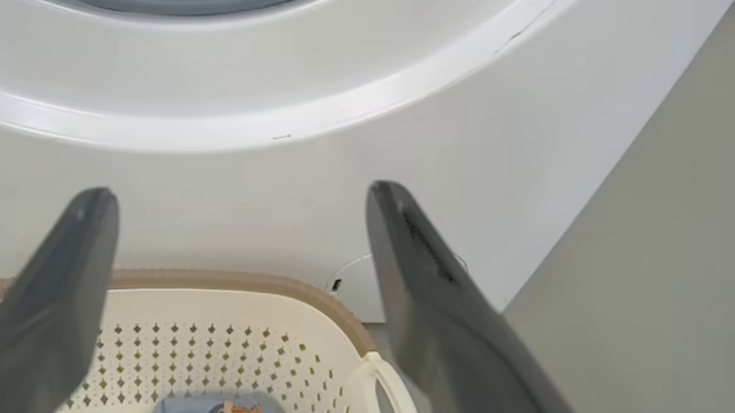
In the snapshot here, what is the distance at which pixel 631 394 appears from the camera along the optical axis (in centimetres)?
57.5

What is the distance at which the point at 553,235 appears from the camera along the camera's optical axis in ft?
1.691

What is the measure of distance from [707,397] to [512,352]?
593 mm

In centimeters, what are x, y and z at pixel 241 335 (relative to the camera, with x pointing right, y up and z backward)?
(-8.6, -8.7, -44.4)

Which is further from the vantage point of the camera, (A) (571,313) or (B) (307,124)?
(A) (571,313)

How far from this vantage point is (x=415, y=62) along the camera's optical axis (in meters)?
0.350

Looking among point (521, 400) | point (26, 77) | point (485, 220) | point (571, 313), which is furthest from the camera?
point (571, 313)

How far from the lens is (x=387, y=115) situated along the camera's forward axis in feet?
1.232

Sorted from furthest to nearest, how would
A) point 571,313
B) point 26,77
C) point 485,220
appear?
point 571,313 → point 485,220 → point 26,77

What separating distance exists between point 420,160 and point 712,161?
1.738 feet

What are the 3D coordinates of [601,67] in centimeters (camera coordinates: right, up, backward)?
(12.9, 7.9, -37.1)

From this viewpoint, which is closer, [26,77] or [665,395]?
[26,77]

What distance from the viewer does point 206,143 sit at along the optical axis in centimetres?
37.1

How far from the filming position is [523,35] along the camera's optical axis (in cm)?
34.2

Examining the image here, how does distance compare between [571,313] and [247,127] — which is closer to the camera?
[247,127]

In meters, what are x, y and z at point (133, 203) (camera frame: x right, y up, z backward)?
(-0.153, 0.000, -0.406)

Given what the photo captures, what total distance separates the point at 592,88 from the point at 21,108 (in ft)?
1.066

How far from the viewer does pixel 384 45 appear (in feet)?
1.126

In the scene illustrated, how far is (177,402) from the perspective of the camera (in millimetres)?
448

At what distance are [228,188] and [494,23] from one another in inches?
7.59

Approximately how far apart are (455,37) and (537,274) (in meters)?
0.329

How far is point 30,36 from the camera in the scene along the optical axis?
299mm

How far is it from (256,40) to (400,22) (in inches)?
3.06
